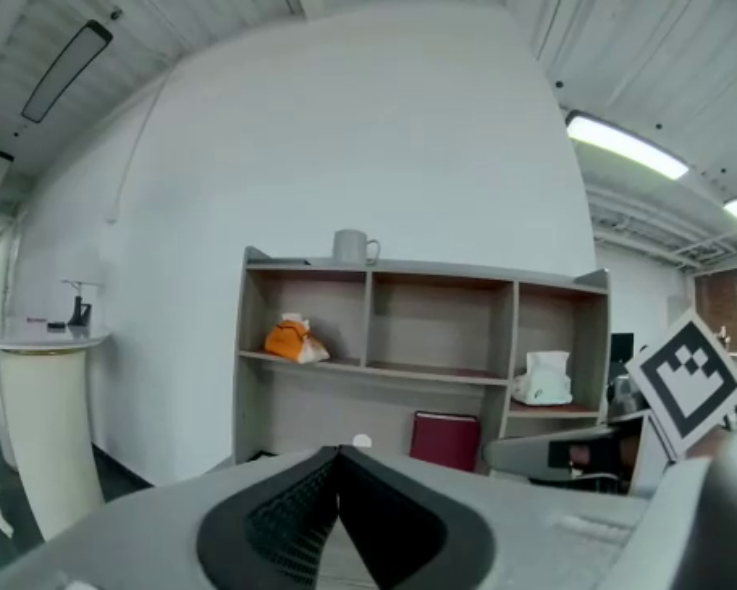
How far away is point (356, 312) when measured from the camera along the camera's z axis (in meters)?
0.64

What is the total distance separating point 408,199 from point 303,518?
710 mm

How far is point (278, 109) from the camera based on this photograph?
789 mm

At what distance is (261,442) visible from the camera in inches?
23.75

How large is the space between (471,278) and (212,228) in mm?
807

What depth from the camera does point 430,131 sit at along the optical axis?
69.8 cm

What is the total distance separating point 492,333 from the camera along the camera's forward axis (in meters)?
0.58

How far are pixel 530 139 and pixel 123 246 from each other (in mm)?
1649

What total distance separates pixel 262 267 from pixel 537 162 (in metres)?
0.85

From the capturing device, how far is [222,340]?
0.67 meters

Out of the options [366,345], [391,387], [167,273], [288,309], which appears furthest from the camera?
[167,273]

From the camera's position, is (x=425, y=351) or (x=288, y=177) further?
(x=288, y=177)

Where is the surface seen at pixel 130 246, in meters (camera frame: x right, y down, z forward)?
(-1.043, -0.255, 0.801)

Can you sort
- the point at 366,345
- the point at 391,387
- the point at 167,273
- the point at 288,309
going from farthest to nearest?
the point at 167,273 > the point at 288,309 > the point at 391,387 > the point at 366,345

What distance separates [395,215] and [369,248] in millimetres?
118

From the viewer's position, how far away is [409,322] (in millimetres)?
625

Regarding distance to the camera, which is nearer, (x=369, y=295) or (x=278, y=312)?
(x=369, y=295)

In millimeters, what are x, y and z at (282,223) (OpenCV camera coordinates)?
(-256, -220, 705)

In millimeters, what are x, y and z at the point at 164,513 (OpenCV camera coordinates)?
(-53, 56, 35)

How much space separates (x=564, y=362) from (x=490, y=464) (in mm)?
519

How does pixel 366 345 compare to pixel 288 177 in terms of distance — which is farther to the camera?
pixel 288 177

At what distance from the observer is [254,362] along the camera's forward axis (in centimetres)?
59.2

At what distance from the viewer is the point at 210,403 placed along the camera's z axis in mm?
647
